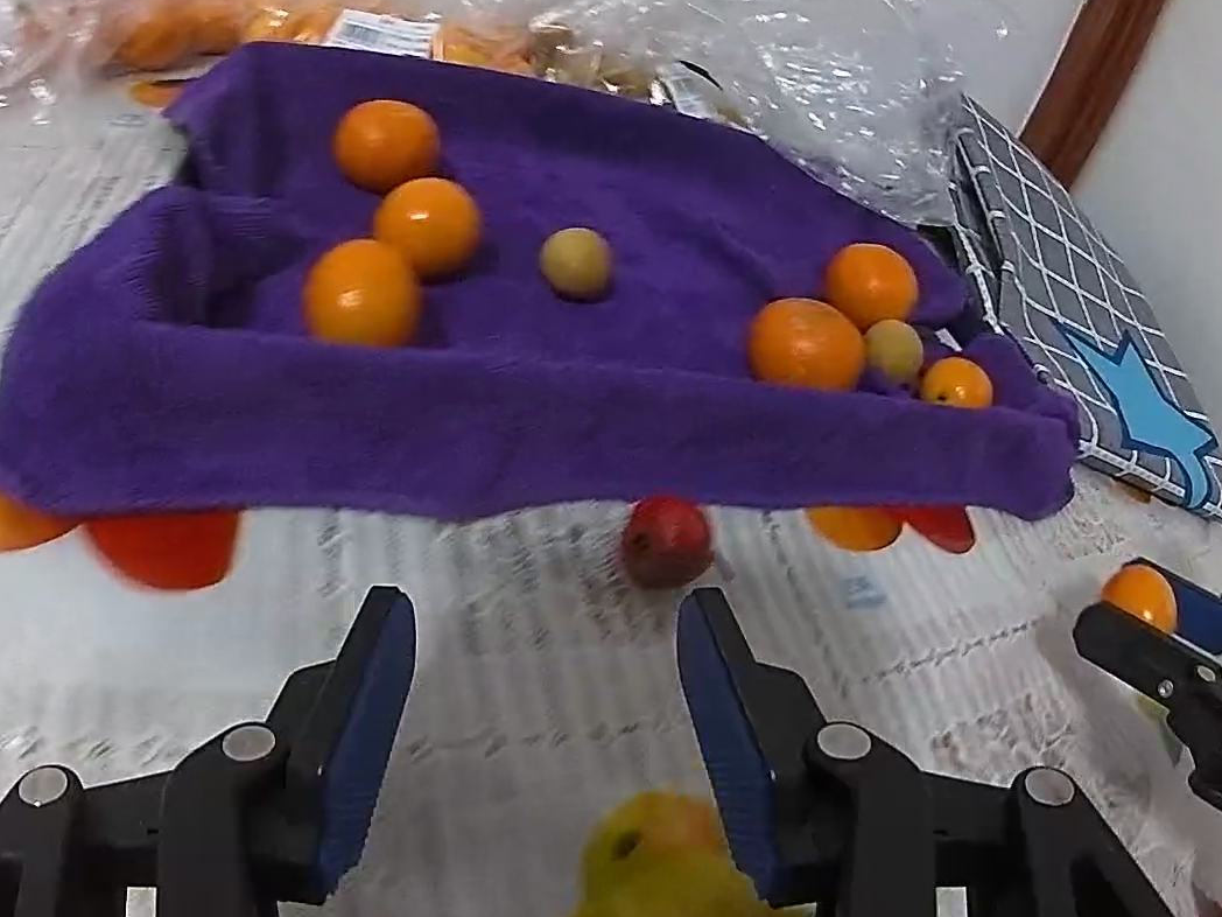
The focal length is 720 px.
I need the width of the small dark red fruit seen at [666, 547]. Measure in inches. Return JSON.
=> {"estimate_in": 0.9}
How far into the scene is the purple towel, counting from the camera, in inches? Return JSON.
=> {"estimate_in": 5.4}
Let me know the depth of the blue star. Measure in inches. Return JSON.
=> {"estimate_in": 12.8}
